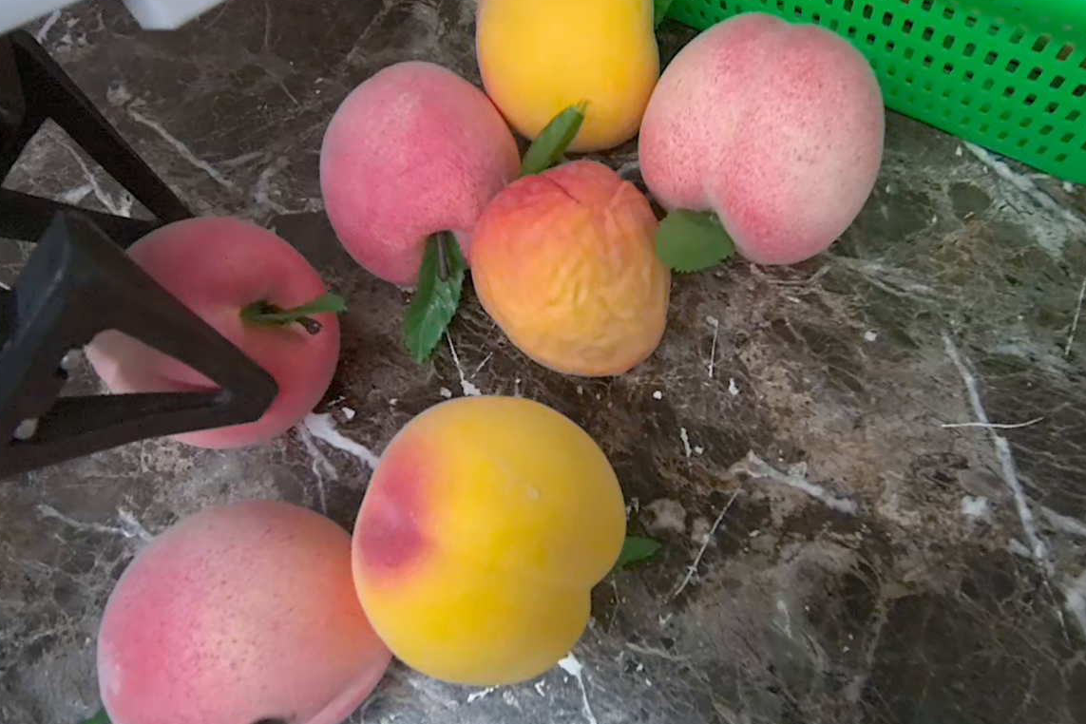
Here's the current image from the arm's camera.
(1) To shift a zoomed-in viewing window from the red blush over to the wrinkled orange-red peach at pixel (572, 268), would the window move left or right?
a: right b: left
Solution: a: right
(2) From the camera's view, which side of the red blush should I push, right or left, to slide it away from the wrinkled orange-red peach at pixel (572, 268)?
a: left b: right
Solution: b: right
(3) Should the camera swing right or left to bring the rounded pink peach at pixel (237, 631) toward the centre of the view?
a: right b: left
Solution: b: left
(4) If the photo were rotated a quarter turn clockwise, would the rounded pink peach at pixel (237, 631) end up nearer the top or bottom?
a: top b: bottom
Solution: a: top
